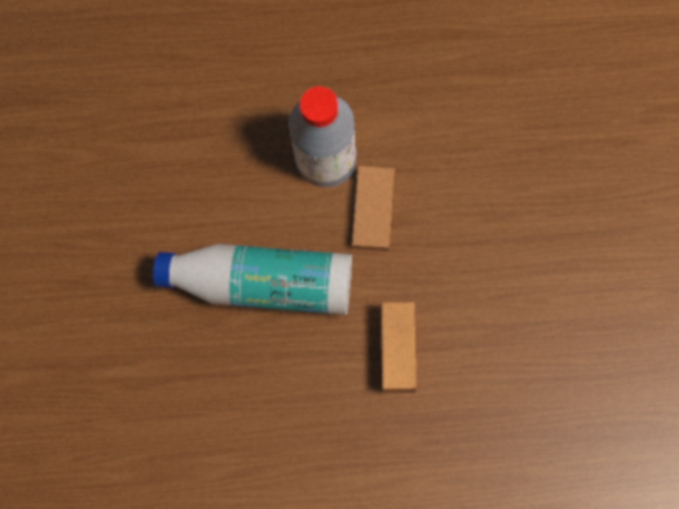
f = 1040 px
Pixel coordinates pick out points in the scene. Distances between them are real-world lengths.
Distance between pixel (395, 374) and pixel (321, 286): 0.09 meters
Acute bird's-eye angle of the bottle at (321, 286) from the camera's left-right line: 5 deg
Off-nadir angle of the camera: 16 deg
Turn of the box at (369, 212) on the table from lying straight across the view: 85 deg
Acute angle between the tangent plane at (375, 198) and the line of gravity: 90 deg
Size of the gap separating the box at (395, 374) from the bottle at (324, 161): 0.12 meters
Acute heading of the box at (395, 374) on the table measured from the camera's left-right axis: 90 deg
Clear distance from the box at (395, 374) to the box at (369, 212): 0.05 meters
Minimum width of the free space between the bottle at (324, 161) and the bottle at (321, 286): 0.07 meters
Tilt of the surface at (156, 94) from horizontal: 0 deg
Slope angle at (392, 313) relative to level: 0 deg
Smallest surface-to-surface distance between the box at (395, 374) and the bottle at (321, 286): 0.03 meters
